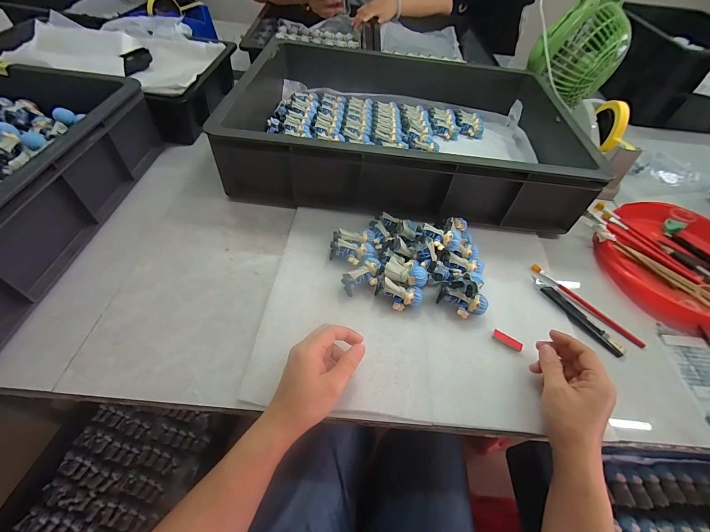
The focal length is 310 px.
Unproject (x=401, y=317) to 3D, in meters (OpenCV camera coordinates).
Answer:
(0.060, 0.068, 0.408)

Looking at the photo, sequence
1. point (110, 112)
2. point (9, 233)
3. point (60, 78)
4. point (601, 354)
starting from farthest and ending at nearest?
point (60, 78) > point (110, 112) > point (601, 354) > point (9, 233)

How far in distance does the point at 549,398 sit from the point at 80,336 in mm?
517

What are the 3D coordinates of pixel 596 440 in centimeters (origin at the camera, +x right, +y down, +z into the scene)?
(23.1, 16.7, 29.6)

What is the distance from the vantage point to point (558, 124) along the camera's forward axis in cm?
56.8

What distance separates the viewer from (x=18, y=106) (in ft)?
1.677

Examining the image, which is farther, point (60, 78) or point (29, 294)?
point (60, 78)

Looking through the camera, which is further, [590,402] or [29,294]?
[29,294]

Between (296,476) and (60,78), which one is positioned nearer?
(296,476)

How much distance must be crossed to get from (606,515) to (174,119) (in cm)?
78.3

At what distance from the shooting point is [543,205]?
1.620 ft

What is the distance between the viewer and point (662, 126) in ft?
2.681

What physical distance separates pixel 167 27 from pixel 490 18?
123.1cm

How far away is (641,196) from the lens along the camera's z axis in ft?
2.093

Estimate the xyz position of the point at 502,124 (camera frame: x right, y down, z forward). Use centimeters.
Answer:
(36.1, -34.5, 75.8)

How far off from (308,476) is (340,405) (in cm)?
17.6

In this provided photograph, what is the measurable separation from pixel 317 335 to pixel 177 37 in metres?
0.820

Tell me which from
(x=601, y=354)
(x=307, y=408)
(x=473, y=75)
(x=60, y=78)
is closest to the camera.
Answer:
(x=307, y=408)

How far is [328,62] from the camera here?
75.2 cm

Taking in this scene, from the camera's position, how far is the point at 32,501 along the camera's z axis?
2.652 ft

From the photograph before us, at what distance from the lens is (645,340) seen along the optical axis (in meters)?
0.429

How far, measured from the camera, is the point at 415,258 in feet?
1.469

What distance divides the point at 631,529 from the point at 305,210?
70.2 cm
